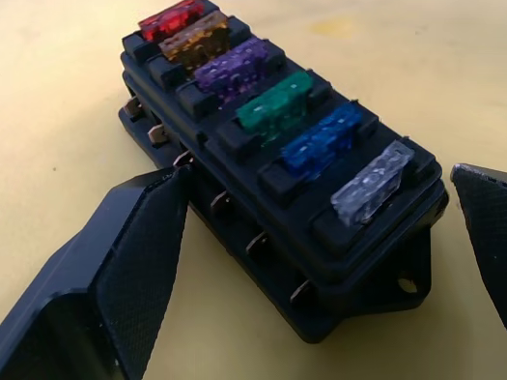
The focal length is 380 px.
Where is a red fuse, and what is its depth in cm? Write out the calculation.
Pixel: (173, 19)
Edge pixels: (142, 35), (203, 5)
Size in the image = sqrt((203 - 142)^2 + (35 - 5)^2) = 68 px
Physical size ≈ 2.2 cm
Distance from the camera = focal length * physical size / size in the image = 380 * 2.2 / 68 = 12.3 cm
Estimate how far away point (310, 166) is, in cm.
8.5
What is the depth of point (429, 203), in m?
0.091
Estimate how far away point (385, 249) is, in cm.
8.3
